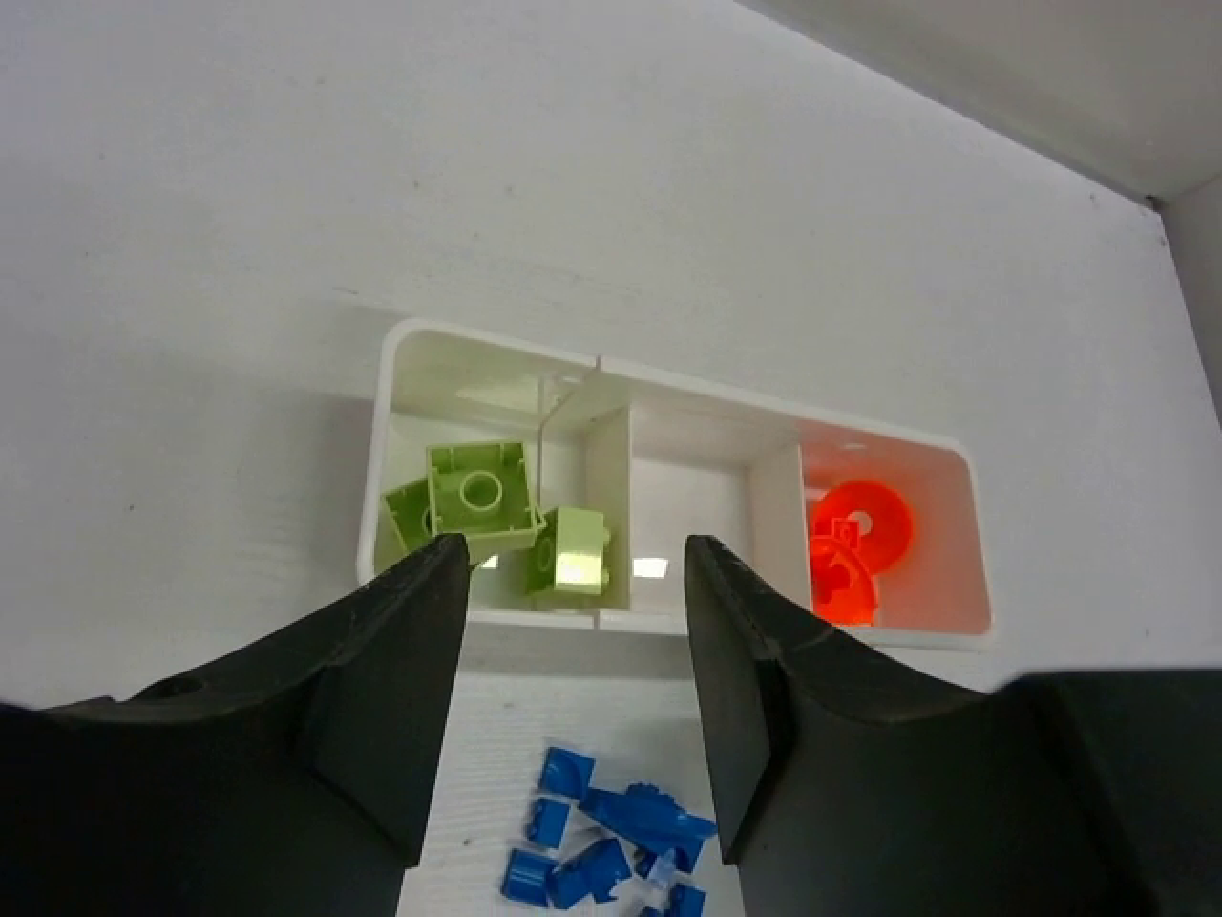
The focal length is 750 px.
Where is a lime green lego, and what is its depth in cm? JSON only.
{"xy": [566, 554], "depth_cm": 27.2}
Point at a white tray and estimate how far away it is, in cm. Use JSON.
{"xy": [680, 457], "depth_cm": 34.8}
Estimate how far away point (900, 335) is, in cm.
45.7
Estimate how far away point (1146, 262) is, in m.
0.643
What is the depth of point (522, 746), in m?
0.283
